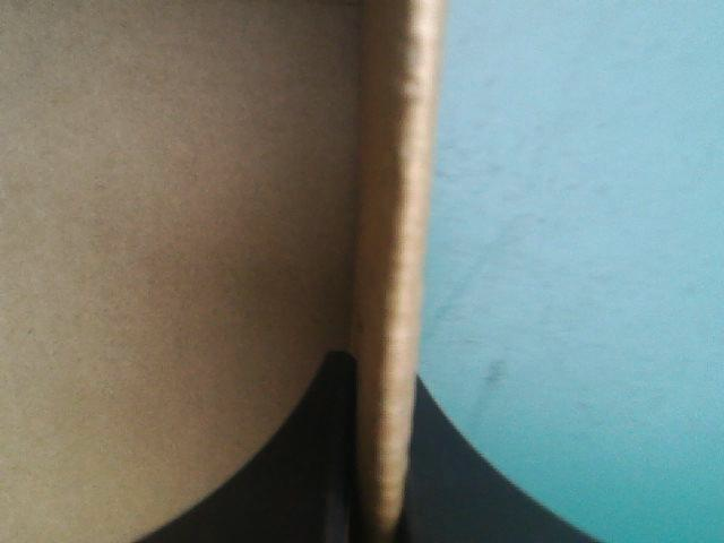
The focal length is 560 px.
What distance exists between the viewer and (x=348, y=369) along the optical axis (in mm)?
109

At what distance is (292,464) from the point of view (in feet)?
0.251

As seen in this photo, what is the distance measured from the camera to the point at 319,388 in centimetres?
10.0

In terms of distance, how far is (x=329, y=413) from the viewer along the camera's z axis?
9.1cm

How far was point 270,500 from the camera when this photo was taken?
2.65 inches

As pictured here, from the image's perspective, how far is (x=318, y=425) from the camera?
8.7 cm

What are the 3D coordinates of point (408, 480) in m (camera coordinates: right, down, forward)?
(0.006, 0.030, 0.073)

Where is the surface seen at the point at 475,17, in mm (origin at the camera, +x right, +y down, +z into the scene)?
(35, -68, 169)

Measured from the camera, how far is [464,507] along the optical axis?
0.067m

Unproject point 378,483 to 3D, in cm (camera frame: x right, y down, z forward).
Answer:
(0.2, 3.2, 7.7)

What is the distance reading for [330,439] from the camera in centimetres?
8.4

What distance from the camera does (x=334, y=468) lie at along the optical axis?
7.7 centimetres
